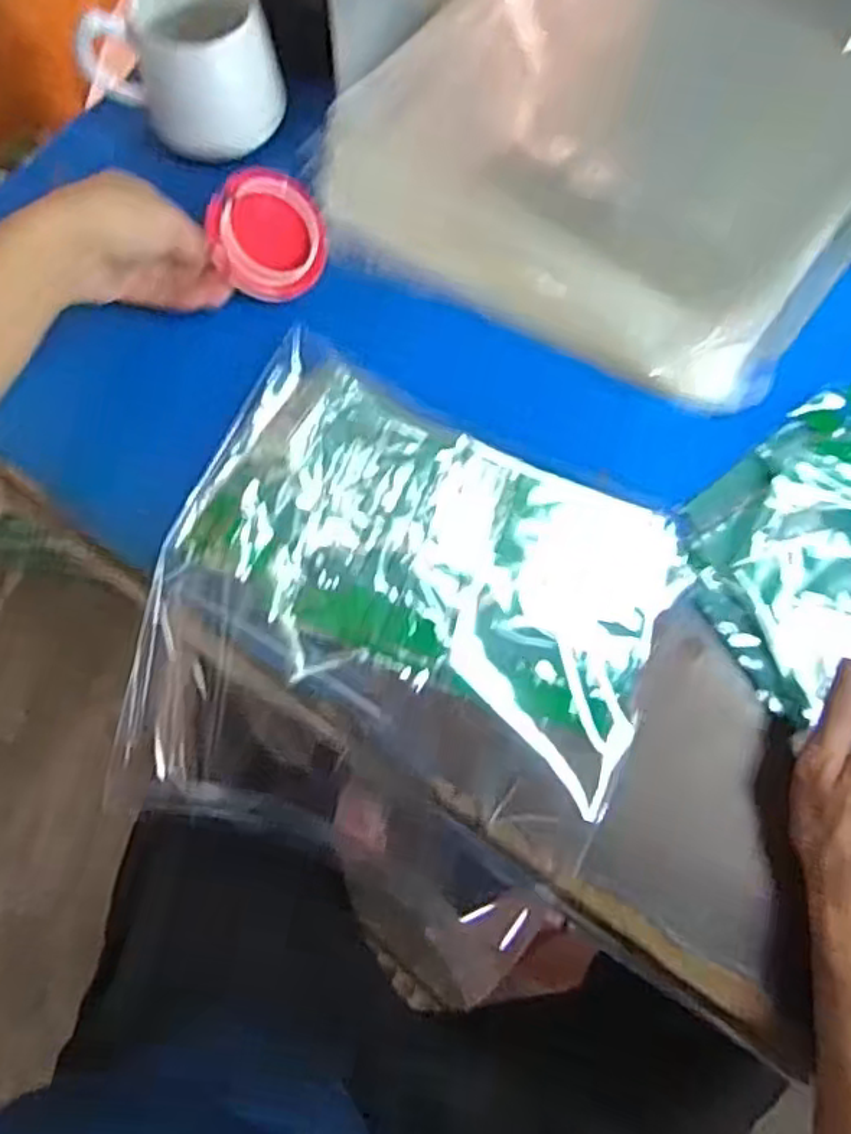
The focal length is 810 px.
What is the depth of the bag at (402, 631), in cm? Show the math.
Endpoints: (663, 515), (426, 986)
True size ≈ 31.8 cm
Apparent size = √((663 − 426)² + (986 − 515)²) = 527 px
Distance = focal length × true size / apparent size = 810 × 31.8 / 527 = 48.9 cm
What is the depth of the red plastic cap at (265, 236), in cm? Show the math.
Endpoints: (265, 168), (265, 303)
True size ≈ 9.2 cm
Apparent size = 303 − 168 = 135 px
Distance = focal length × true size / apparent size = 810 × 9.2 / 135 = 55.2 cm
